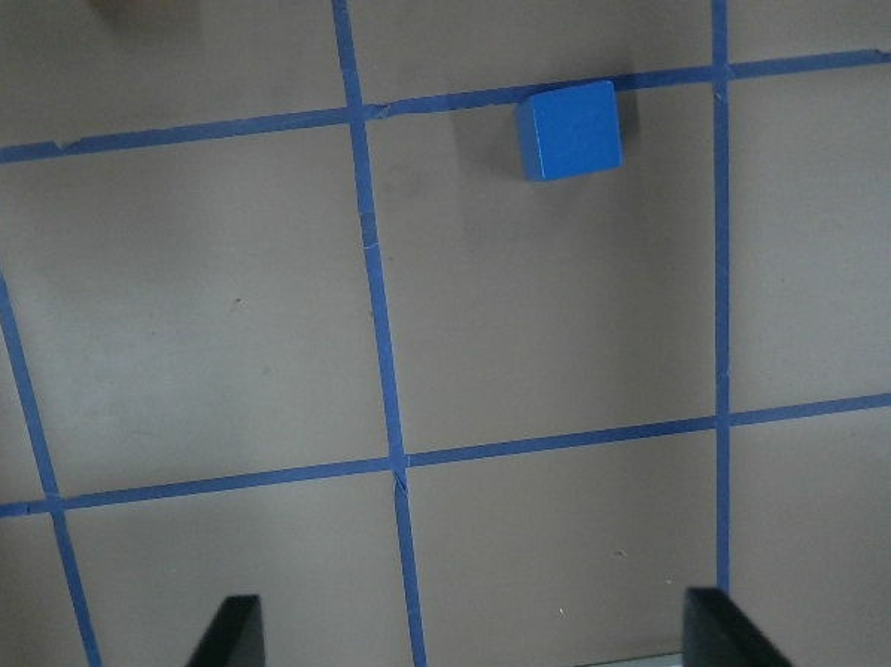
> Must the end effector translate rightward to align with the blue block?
Yes
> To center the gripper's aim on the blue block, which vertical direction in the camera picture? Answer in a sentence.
Head up to aim at the blue block.
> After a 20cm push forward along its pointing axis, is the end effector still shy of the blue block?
Yes
